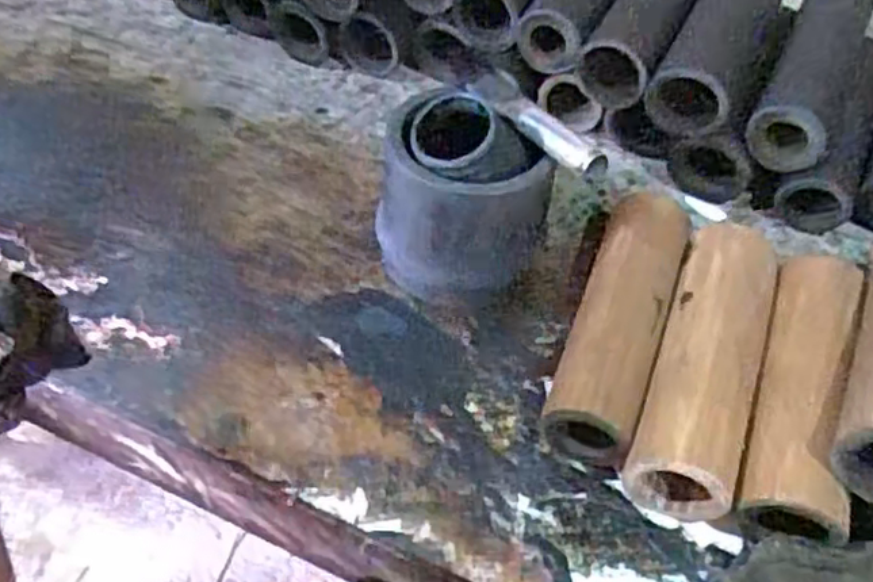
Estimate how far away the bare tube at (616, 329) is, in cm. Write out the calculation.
Edge pixels: (655, 192), (577, 460)
True size ~ 16.6 cm
Size in the image = sqrt((655 - 577)**2 + (460 - 192)**2) = 279 px
Focal length ~ 860 px
Depth = focal length * true size / size in the image = 860 * 16.6 / 279 = 51.2 cm
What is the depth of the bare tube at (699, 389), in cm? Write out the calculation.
Edge pixels: (755, 229), (667, 517)
True size ~ 17.4 cm
Size in the image = sqrt((755 - 667)**2 + (517 - 229)**2) = 301 px
Depth = focal length * true size / size in the image = 860 * 17.4 / 301 = 49.7 cm
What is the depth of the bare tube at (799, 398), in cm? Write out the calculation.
Edge pixels: (808, 255), (793, 534)
True size ~ 15.6 cm
Size in the image = sqrt((808 - 793)**2 + (534 - 255)**2) = 279 px
Depth = focal length * true size / size in the image = 860 * 15.6 / 279 = 48.1 cm
